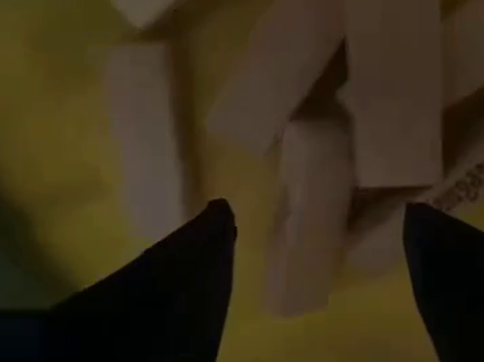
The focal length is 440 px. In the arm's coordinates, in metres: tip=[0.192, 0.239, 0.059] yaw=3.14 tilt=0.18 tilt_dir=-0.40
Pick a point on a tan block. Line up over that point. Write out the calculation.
Tan block: pixel (316, 166)
Going straight down, the gripper lands at: (334, 177)
Offset right in the image ~ -0.005 m
Offset up in the image ~ 0.004 m
Image right, in the arm's axes = (cos(yaw), sin(yaw)) = (cos(3.14), sin(3.14)) = (-1.000, 0.002)
Image up, in the arm's axes = (-sin(yaw), cos(yaw)) = (-0.002, -1.000)
Move = offset right * image right + offset up * image up = -0.005 * (-1.000, 0.002) + 0.004 * (-0.002, -1.000) = (0.005, -0.004) m
Goal = tip + move = (0.192, 0.239) + (0.005, -0.004) = (0.197, 0.235) m
Distance to move = sqrt(0.005**2 + (-0.004)**2) = 0.006 m
Lined up to begin with (within 0.02 m)? 0.006 < 0.02, so yes
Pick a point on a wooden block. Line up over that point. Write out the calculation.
Wooden block: pixel (296, 38)
Going straight down, the gripper lands at: (334, 177)
Offset right in the image ~ -0.012 m
Offset up in the image ~ 0.044 m
Image right, in the arm's axes = (cos(yaw), sin(yaw)) = (cos(3.14), sin(3.14)) = (-1.000, 0.002)
Image up, in the arm's axes = (-sin(yaw), cos(yaw)) = (-0.002, -1.000)
Move = offset right * image right + offset up * image up = -0.012 * (-1.000, 0.002) + 0.044 * (-0.002, -1.000) = (0.012, -0.044) m
Goal = tip + move = (0.192, 0.239) + (0.012, -0.044) = (0.204, 0.195) m
Distance to move = sqrt(0.012**2 + (-0.044)**2) = 0.046 m
Lined up to begin with (within 0.02 m)? 0.046 >= 0.02, so no
